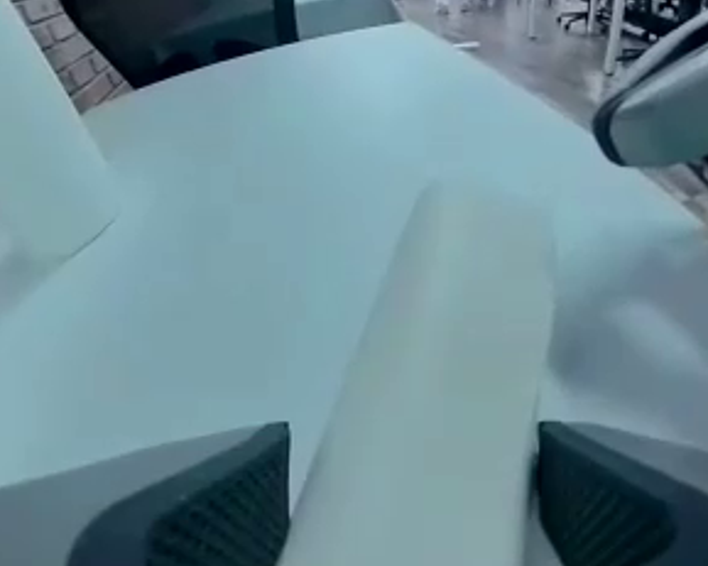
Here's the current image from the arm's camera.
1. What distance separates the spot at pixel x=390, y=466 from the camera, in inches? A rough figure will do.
3 inches
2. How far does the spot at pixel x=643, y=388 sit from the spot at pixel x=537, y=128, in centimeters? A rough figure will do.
21 centimeters
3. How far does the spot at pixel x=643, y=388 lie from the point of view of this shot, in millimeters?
107 millimeters
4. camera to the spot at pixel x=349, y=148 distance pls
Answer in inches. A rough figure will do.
10 inches
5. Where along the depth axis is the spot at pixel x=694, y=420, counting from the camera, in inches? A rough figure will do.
4 inches
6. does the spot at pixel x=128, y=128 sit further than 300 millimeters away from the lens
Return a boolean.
true
